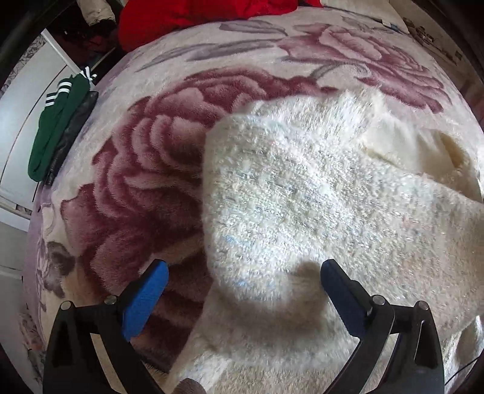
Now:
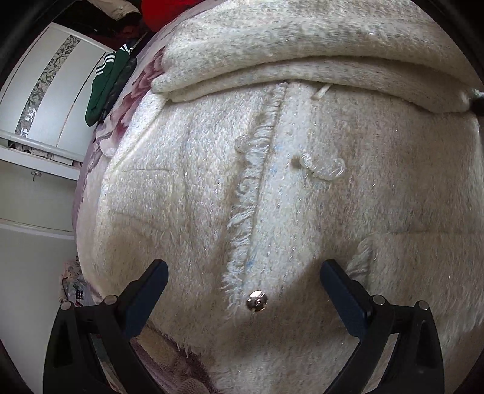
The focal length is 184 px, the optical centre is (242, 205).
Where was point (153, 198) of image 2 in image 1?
out of view
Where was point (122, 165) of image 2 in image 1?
out of view
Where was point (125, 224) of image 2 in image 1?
out of view
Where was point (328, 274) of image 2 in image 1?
on the gripper
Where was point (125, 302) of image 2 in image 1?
on the gripper
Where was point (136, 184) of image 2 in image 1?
out of view
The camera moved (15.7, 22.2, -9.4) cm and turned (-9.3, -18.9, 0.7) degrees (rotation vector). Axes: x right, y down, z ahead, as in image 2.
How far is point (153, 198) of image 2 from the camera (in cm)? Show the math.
In image 1: out of view, so can't triangulate
Estimated depth ≈ 15.8 cm
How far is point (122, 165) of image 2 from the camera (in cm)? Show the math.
In image 1: out of view, so can't triangulate
Estimated depth ≈ 20.3 cm
